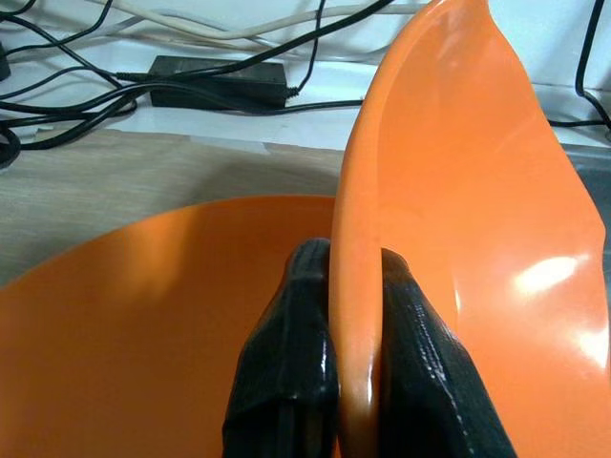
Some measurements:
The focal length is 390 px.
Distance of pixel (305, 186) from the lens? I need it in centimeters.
It's 31.1 centimeters away.
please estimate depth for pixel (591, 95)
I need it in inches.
Close to 17.8 inches.
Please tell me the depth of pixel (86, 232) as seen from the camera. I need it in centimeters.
Maybe 24.3 centimeters.
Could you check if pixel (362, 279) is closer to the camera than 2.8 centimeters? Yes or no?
no
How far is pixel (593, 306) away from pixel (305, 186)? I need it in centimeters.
Looks like 20.0 centimeters.
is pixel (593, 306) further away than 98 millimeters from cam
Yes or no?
yes
